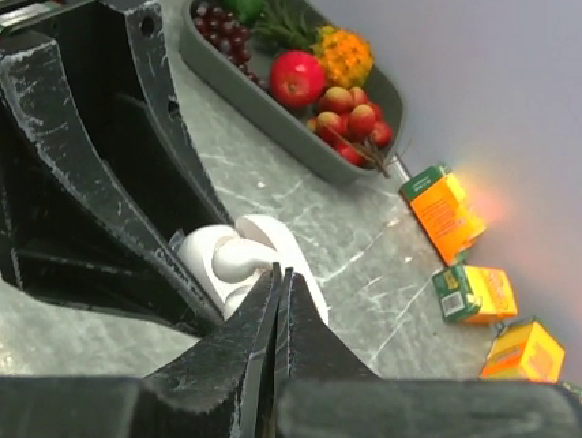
> What depth would a depth sensor at the camera report for pixel (104,236)?
192 mm.
> Measure the straight-line distance from pixel (470,340) to pixel (378,324).
180 mm.
> what is distance between pixel (104,236) and pixel (244,234)
51 mm.
> Find the real distance, not the image one, between pixel (181,259) and pixel (323,210).
542 mm.
> When you look at this photo, can you tell me which of the two, pixel (244,234) or pixel (470,340), is positioned farther away from the camera that took it?
Pixel (470,340).
> Tell me which of pixel (181,259) and pixel (378,324) sits nearer to the lens.
Pixel (181,259).
